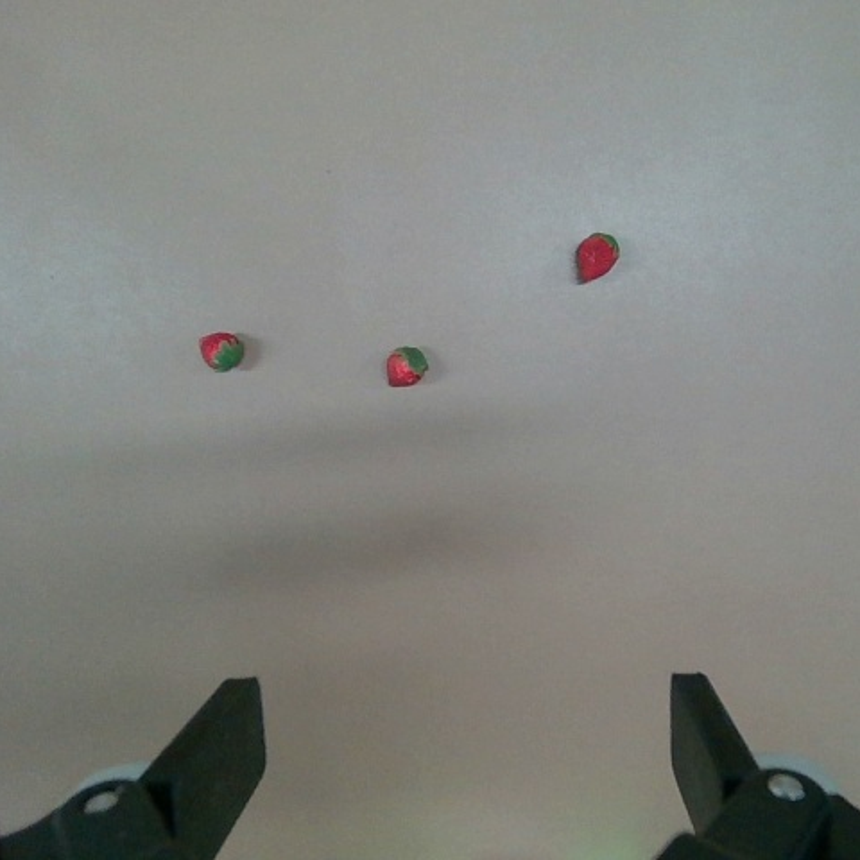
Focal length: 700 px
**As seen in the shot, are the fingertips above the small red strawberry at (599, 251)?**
No.

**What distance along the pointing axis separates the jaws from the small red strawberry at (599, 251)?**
Close to 40.3 centimetres.

